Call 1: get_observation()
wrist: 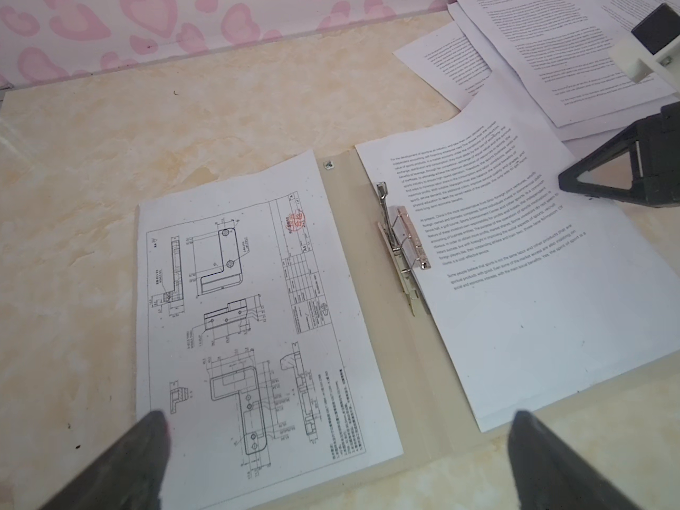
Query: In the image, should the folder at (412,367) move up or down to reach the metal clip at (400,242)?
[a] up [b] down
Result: a
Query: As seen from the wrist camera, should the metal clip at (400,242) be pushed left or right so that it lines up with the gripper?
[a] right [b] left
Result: b
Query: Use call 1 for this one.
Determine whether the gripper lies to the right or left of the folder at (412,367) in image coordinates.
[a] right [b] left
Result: b
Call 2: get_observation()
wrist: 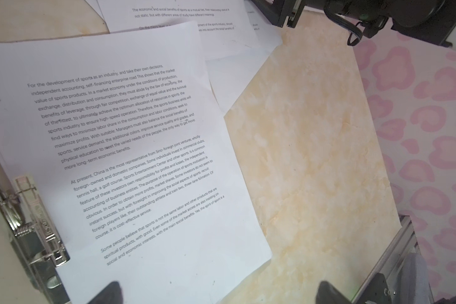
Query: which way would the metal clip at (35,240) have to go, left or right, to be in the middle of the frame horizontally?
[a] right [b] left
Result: a
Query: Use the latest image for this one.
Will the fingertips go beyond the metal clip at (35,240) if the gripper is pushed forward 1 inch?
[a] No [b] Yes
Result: a
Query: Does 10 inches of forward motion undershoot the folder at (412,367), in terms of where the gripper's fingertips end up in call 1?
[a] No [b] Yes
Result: a
